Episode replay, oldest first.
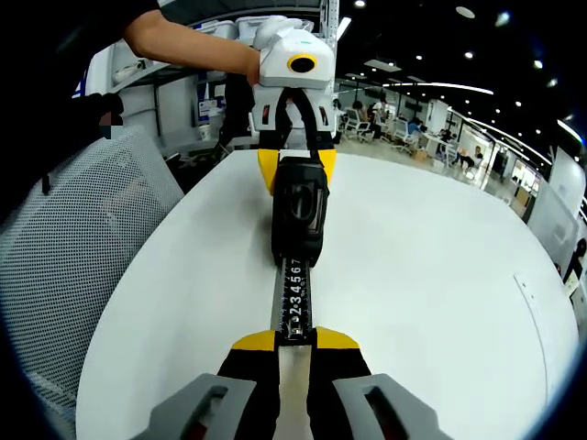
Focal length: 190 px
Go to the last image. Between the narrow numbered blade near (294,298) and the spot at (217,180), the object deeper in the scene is the spot at (217,180).
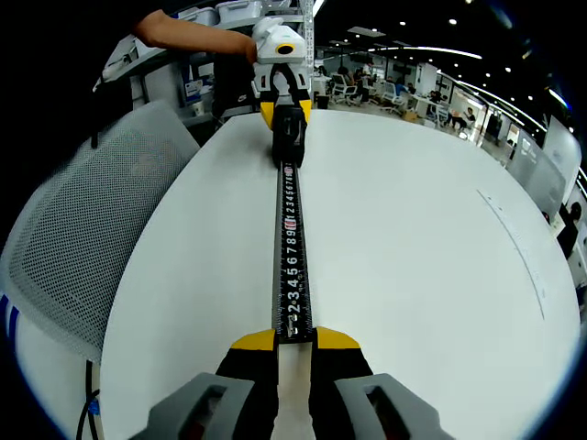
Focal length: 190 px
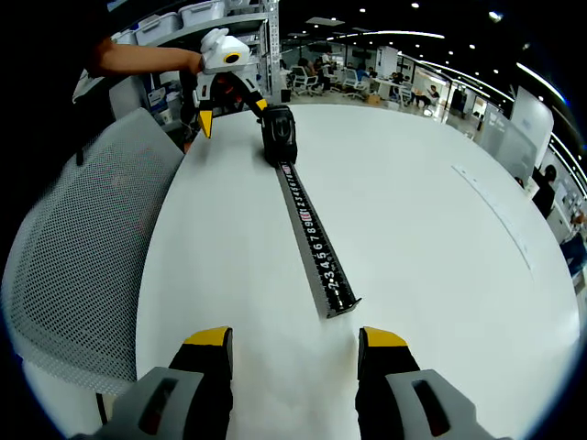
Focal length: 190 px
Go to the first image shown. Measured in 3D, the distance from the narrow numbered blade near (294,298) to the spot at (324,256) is 0.068 meters.
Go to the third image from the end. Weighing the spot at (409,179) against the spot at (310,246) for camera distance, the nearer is the spot at (310,246).
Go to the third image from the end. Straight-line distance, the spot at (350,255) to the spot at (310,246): 0.059 meters.
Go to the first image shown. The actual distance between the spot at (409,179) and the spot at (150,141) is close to 0.551 meters.
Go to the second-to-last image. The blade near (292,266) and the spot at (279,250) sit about 0.019 meters from each other.
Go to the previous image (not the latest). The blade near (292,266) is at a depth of 0.149 meters.
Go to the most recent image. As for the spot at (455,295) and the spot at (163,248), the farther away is the spot at (163,248).
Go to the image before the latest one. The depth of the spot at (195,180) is 0.259 meters.
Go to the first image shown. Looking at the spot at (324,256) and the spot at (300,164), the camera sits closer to the spot at (300,164).
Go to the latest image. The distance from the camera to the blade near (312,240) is 0.178 meters.
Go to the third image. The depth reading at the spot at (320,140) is 0.343 meters.
